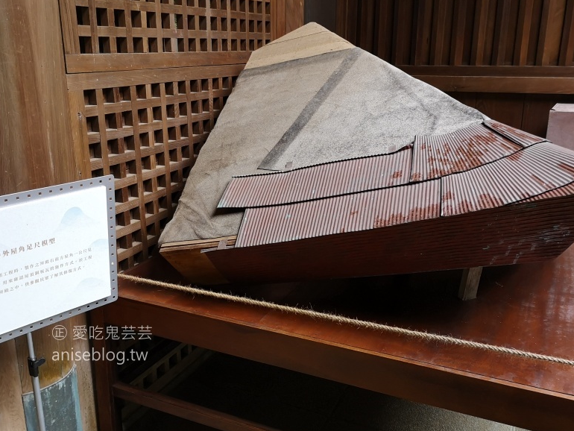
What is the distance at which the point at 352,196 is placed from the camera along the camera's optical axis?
1.66m

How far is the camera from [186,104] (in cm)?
237

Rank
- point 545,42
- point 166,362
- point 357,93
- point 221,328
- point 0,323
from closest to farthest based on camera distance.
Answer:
point 0,323 < point 221,328 < point 357,93 < point 166,362 < point 545,42

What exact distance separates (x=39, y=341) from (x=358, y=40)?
129 inches

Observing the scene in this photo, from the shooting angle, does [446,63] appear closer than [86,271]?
No

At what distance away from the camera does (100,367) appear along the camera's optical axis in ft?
6.67

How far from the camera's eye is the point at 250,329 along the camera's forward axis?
1711 mm

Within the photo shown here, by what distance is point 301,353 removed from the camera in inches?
65.1

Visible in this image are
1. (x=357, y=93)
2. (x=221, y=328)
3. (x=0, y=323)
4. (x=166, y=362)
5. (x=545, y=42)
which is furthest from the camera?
(x=545, y=42)

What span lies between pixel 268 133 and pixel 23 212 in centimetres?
103

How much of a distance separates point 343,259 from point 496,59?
2.82m

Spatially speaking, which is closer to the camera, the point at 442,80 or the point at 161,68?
the point at 161,68

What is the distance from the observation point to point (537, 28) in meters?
3.74

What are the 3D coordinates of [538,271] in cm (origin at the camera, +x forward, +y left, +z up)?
(217, -95, -21)

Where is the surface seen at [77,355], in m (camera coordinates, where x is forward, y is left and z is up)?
(1.97, 0.75, -0.50)

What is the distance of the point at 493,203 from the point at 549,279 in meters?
0.89

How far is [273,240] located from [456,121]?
2.42 ft

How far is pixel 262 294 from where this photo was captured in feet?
6.65

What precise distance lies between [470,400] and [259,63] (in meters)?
1.74

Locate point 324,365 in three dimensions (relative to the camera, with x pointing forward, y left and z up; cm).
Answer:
(163, -11, -43)

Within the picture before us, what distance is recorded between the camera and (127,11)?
6.50ft

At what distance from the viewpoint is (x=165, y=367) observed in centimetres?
254

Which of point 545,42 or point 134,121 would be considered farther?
point 545,42
